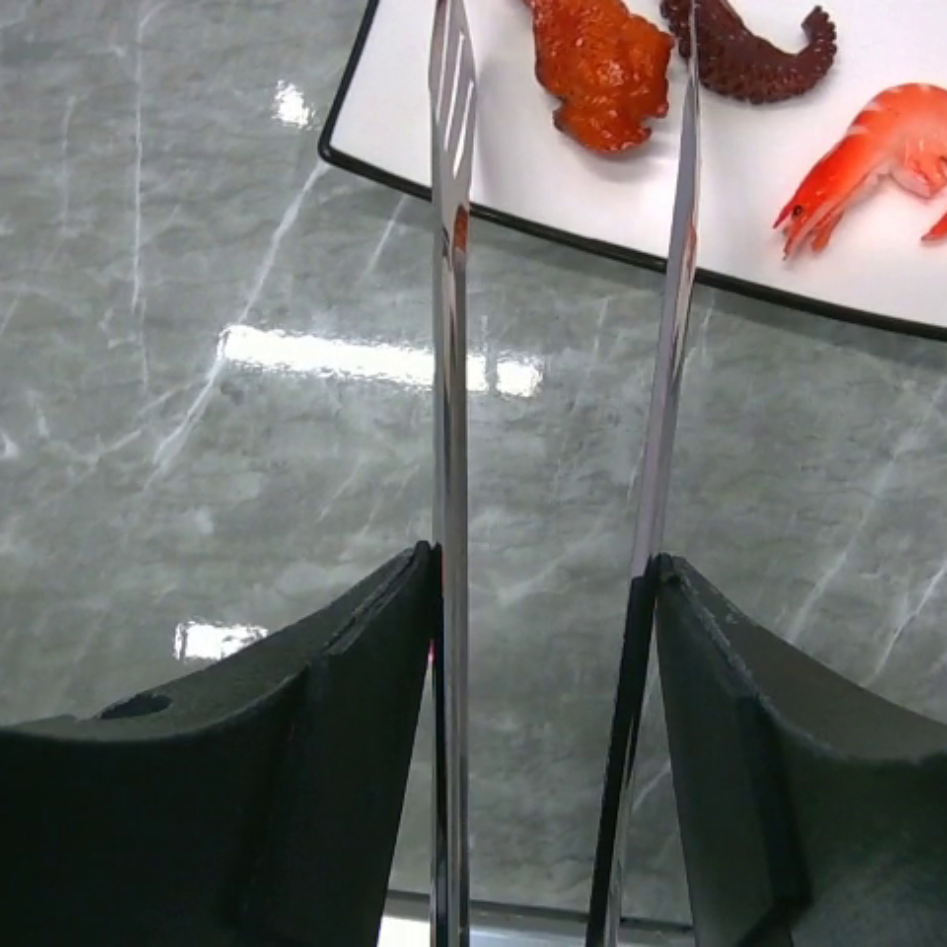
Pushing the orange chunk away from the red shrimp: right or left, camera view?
Left.

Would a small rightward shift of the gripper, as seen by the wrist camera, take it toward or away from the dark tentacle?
Toward.

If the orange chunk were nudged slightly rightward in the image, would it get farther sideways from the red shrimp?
No.

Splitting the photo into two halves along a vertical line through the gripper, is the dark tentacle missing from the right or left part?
Left.

